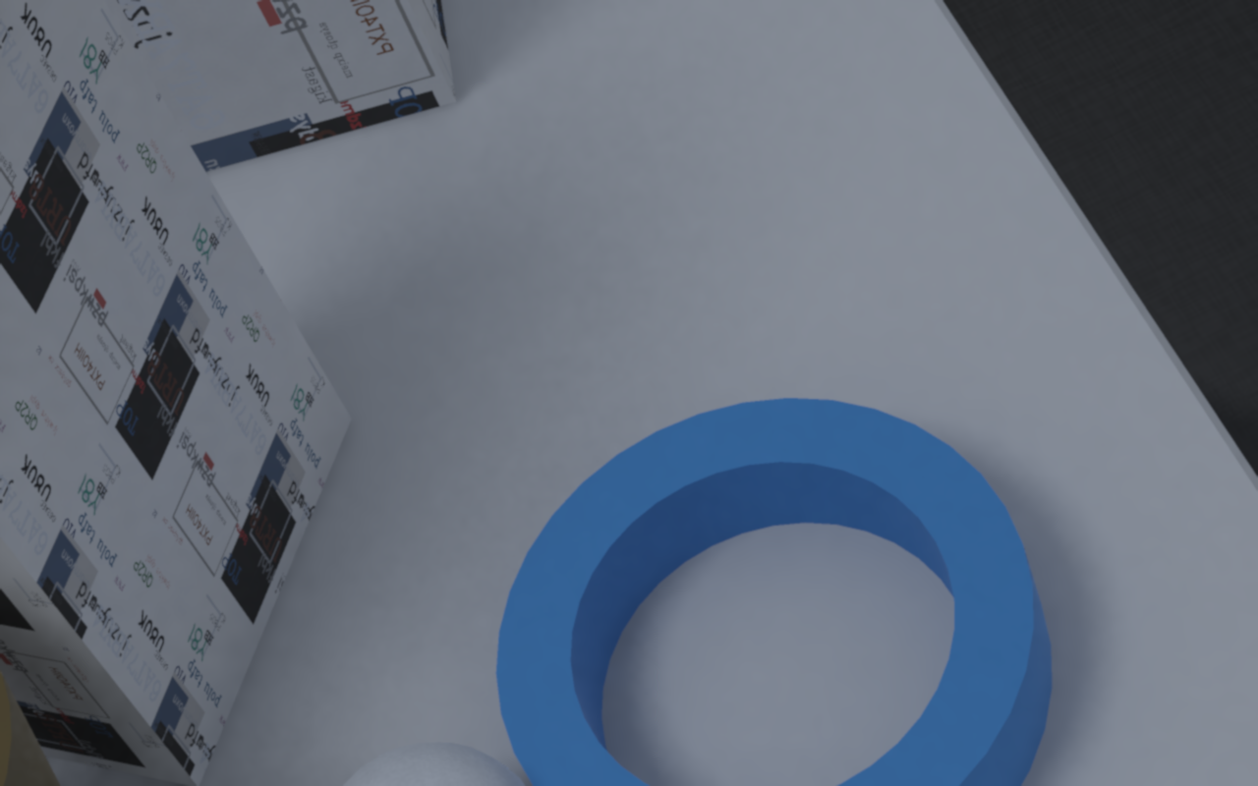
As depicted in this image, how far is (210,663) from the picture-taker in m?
0.690

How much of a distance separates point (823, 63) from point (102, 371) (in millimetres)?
200

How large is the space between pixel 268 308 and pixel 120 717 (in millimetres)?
89

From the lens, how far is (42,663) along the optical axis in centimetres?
65.9

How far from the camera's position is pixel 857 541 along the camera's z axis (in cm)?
68.6

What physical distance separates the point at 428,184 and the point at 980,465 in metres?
0.153

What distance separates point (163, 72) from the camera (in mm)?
754

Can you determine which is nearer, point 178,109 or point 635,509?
point 635,509

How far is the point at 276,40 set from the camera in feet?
2.464

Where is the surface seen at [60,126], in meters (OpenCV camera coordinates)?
(-0.103, -0.048, 0.610)

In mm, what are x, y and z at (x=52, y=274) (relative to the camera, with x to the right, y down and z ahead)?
(-105, -22, 614)

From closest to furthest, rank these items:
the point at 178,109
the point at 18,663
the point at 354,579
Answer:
the point at 18,663, the point at 354,579, the point at 178,109

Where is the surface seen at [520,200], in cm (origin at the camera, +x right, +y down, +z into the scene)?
(-2.4, -4.3, 75.7)

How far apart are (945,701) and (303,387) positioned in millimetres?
161

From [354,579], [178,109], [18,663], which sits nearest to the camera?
[18,663]

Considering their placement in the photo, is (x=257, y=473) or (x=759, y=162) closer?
(x=257, y=473)

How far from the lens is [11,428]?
23.96 inches

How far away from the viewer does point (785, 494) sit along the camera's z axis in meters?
0.682

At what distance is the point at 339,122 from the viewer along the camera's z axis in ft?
2.547

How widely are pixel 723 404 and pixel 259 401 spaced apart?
0.098 m

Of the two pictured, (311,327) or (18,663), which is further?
(311,327)

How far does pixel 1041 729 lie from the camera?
0.650 metres

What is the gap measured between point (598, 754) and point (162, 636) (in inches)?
3.63
